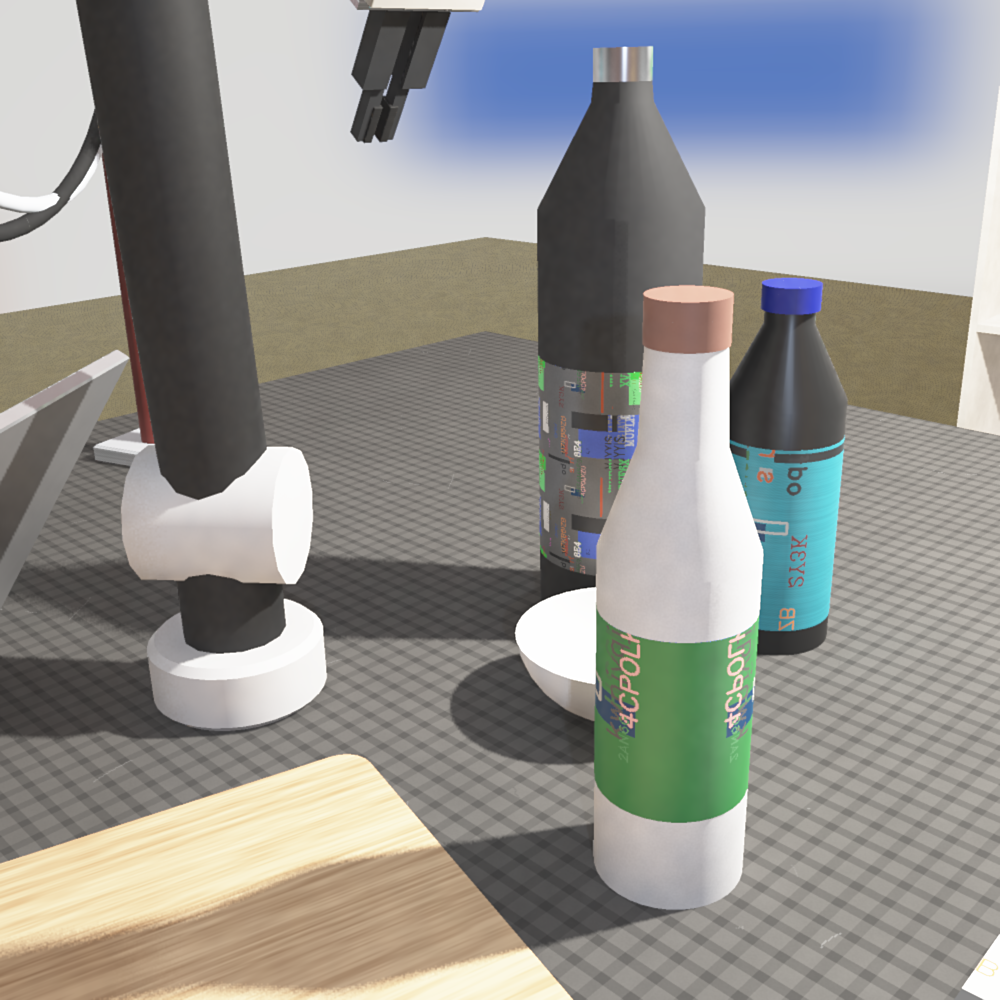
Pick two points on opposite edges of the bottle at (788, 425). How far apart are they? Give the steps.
Physical size ≈ 20.1 cm
Endpoints: (788, 278), (788, 654)
Size in the image = 654 - 278 = 376 px
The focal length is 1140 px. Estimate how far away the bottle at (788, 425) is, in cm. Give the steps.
Distance from the camera = focal length × physical size / size in the image = 1140 × 20.1 / 376 = 60.9 cm
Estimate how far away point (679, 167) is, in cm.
57.6
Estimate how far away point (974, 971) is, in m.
0.405
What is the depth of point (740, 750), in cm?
42.5
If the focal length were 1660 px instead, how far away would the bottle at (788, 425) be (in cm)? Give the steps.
Distance from the camera = focal length × physical size / size in the image = 1660 × 20.1 / 376 = 88.7 cm
